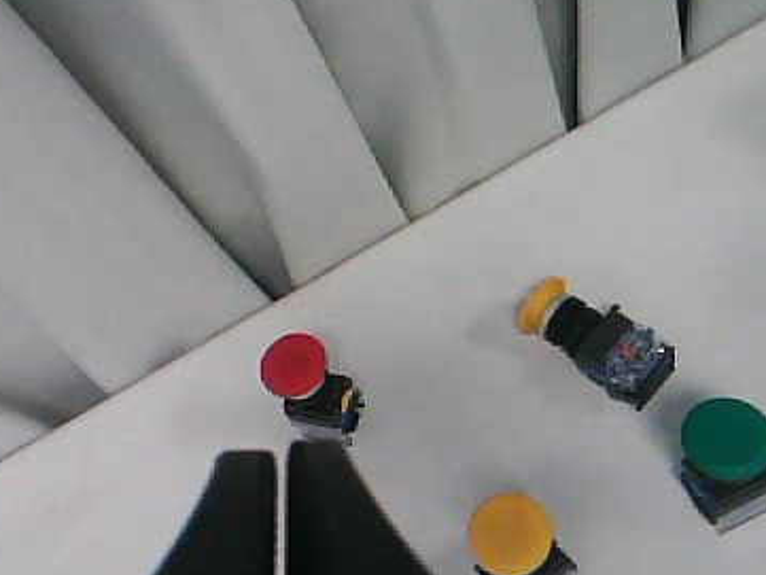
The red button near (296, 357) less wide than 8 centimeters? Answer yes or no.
yes
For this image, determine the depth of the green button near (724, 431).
Around 46.7 centimeters.
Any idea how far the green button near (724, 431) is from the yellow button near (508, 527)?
Somewhere around 10.5 centimeters.
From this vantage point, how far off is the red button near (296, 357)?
The red button near (296, 357) sits about 57.0 centimeters away.
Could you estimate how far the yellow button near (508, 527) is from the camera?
Roughly 47.6 centimeters from the viewpoint.
